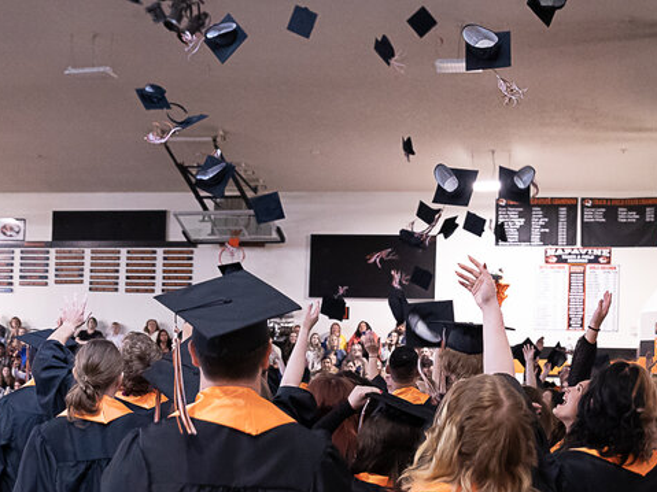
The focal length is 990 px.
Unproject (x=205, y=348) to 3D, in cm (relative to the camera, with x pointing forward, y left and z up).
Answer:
(213, 26, -22)

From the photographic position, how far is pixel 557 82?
32.3 feet

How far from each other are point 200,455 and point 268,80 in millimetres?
8520

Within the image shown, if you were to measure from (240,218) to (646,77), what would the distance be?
786 cm

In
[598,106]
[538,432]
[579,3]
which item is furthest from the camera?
[598,106]

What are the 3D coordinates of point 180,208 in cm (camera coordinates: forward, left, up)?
(1726, 256, 65)

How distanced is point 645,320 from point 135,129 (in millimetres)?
6750

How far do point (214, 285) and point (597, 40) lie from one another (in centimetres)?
700

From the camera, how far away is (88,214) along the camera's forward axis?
57.7ft

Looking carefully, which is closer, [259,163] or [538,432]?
[538,432]

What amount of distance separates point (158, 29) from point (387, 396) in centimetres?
668

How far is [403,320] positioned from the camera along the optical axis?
4772mm

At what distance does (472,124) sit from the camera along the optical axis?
11.5m

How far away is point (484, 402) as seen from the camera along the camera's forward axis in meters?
2.31

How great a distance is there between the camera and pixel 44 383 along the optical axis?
4.09 m

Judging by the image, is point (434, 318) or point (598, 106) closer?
point (434, 318)

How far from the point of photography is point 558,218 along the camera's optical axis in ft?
51.0

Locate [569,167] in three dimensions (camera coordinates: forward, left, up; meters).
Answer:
(13.66, -3.39, 1.10)

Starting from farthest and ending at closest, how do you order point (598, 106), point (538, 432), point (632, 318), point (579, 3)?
point (632, 318), point (598, 106), point (579, 3), point (538, 432)

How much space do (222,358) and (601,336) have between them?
560 inches

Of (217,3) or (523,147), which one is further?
(523,147)

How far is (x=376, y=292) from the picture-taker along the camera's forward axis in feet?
53.1

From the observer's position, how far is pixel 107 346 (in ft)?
11.7
